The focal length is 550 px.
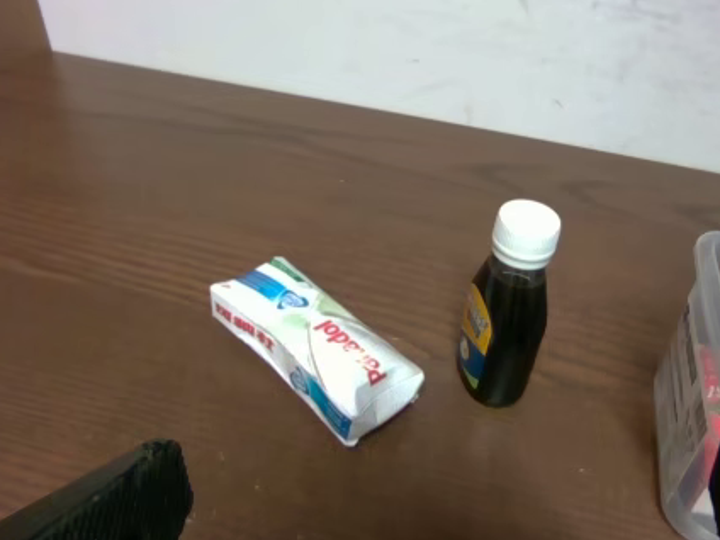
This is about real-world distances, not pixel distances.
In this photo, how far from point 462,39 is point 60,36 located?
0.469 meters

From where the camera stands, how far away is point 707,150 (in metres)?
0.524

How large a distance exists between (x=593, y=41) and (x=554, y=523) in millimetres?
447

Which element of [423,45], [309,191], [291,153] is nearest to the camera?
[309,191]

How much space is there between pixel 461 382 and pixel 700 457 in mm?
132

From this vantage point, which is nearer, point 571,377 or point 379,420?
point 379,420

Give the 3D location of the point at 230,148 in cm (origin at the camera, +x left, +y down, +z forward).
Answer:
(11.6, -11.0, 52.1)

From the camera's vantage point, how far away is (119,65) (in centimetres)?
67.0

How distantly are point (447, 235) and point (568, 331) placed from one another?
0.125 m

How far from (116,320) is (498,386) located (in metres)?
0.224

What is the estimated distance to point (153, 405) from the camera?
0.296 metres

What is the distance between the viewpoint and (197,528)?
245 millimetres

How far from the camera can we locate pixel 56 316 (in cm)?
34.6

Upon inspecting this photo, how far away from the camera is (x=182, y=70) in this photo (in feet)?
2.163

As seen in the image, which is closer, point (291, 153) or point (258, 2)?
point (291, 153)

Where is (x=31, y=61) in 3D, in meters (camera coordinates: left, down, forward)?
(0.361, -0.231, 0.663)

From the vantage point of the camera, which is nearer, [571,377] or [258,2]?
[571,377]

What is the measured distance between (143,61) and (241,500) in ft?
1.875

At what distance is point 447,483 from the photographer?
260 millimetres

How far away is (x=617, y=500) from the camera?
0.252 m

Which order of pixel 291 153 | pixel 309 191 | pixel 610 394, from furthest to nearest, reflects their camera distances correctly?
pixel 291 153
pixel 309 191
pixel 610 394

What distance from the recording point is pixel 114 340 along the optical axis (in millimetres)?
330

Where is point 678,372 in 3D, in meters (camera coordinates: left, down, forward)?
(-0.159, 0.052, 0.256)
